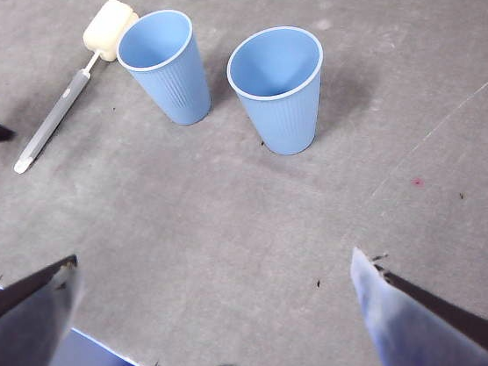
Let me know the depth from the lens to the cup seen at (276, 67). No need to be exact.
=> From the lens, the cup seen at (276, 67) is about 39 centimetres away.
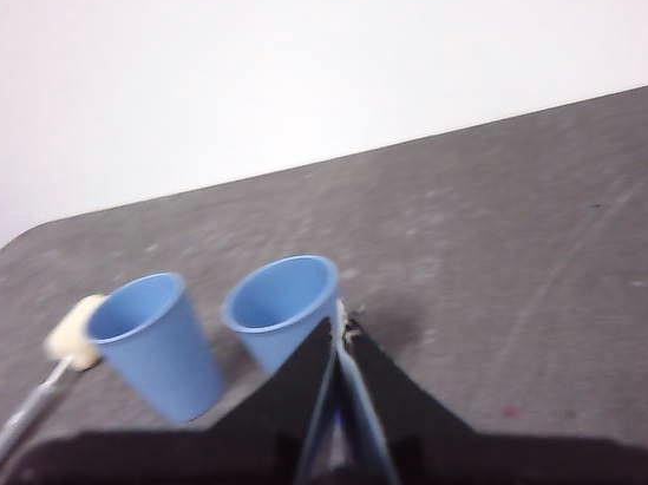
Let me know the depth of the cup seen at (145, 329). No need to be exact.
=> From the lens, the cup seen at (145, 329) is about 39 centimetres away.
